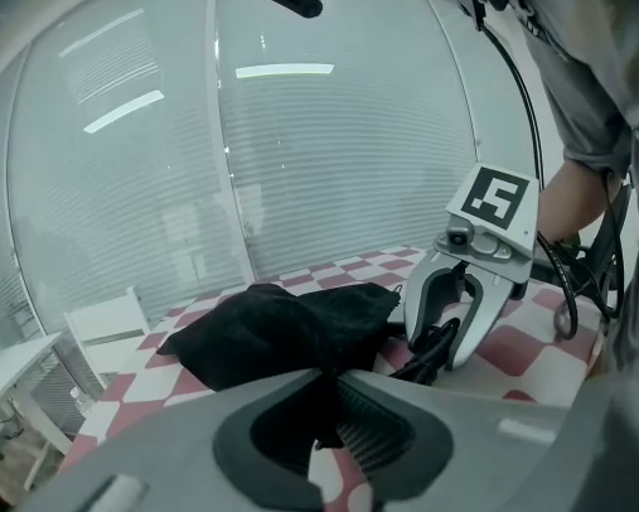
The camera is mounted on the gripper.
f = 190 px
Report the depth value at the spot at pixel x=310, y=145. Measure in inches. Tell me briefly.
Answer:
Roughly 21.6 inches.
Report the depth value at the spot at pixel x=219, y=273. Measure in inches. Tell me briefly.
Answer:
Roughly 21.8 inches.
Report the depth value at the spot at pixel x=480, y=259. Measure in inches. Tell me briefly.
Answer:
Roughly 6.1 inches.
Report the depth value at the spot at pixel x=440, y=286. Measure in inches. Tell me briefly.
Answer:
Roughly 7.3 inches.
Report the depth value at the spot at pixel x=383, y=367. Measure in inches. Tell me briefly.
Answer:
Roughly 7.1 inches.
